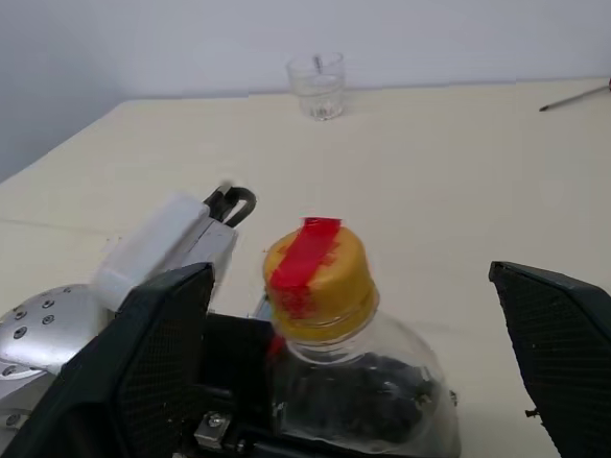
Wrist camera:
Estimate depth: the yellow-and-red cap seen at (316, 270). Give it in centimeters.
10.1 cm
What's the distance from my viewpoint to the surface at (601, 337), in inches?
2.6 in
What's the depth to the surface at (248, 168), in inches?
21.1 in
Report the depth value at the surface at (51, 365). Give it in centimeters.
15.3 cm
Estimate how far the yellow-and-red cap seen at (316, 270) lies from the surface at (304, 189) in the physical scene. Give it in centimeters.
37.3 cm
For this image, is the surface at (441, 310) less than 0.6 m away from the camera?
Yes
